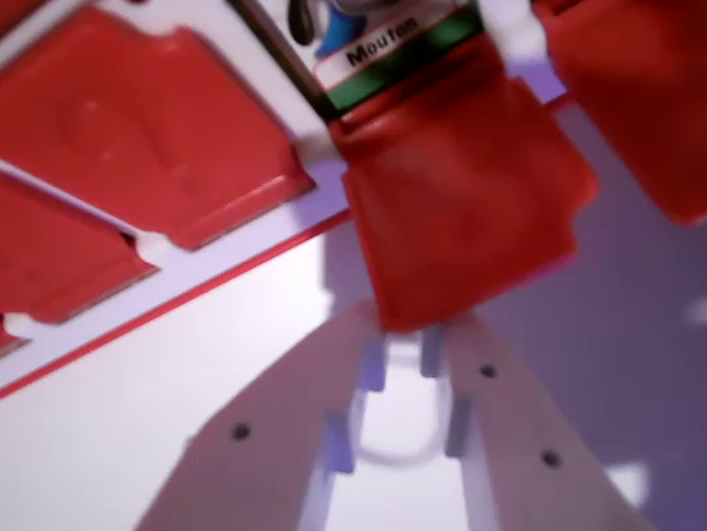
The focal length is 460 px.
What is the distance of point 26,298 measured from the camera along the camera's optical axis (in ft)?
0.257

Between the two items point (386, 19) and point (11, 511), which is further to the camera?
point (11, 511)

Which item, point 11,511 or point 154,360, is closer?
point 154,360

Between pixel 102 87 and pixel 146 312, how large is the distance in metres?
0.058

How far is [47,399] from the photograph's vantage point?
4.64 inches

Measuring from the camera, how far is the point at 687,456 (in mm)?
104

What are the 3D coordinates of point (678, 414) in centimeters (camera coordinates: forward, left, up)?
(10.1, -7.1, -3.3)

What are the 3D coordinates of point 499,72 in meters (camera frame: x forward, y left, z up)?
(0.064, -0.021, 0.027)

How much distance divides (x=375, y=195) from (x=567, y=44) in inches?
1.25

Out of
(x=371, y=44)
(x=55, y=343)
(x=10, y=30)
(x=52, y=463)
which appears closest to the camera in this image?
(x=10, y=30)

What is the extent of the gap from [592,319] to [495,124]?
56 mm

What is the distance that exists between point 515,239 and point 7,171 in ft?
0.206

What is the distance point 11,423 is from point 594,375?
0.470 feet

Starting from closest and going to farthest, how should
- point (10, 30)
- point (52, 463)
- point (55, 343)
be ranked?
point (10, 30) < point (55, 343) < point (52, 463)

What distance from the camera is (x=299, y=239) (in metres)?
0.088

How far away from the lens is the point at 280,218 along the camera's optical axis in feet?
0.258

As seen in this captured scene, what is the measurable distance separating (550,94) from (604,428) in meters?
0.076

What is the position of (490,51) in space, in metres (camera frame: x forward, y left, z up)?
(0.062, -0.019, 0.029)

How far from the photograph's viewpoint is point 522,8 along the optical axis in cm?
5.9

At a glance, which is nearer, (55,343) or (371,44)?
(371,44)

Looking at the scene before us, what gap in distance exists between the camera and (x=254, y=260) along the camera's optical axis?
0.090 meters

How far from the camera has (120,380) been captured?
11.3 centimetres

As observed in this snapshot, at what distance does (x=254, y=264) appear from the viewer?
0.298 ft
